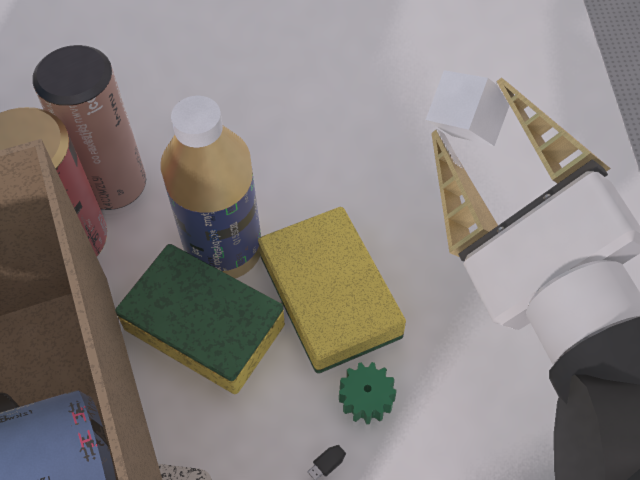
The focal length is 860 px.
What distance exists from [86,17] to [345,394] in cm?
43.6

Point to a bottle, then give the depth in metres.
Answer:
[211,188], 0.543 metres

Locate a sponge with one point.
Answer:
[331,289]

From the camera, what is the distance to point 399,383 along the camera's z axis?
59.7cm

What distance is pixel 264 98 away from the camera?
0.732m

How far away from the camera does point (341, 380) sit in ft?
1.908

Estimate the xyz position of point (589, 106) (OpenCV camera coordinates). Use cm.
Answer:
(22.7, -11.3, 72.3)

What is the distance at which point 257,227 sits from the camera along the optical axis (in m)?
0.620

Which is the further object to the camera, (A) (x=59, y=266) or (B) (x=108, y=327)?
(A) (x=59, y=266)

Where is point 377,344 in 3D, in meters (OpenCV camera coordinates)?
(0.040, 0.073, 0.602)

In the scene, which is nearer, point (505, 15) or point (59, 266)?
point (59, 266)

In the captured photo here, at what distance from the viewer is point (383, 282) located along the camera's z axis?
60.9cm

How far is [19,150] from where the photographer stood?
49.1cm

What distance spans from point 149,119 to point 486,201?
0.287m

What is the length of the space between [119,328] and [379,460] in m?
0.204

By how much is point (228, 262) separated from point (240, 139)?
0.100 metres

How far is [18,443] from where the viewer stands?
0.451 m

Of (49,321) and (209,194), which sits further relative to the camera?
(49,321)

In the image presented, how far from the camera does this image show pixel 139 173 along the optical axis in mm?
662
